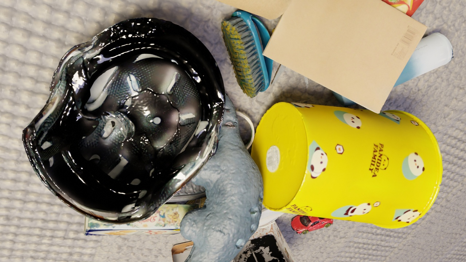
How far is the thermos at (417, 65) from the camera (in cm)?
62.6
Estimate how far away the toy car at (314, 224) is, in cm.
84.1
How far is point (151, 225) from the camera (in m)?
0.593
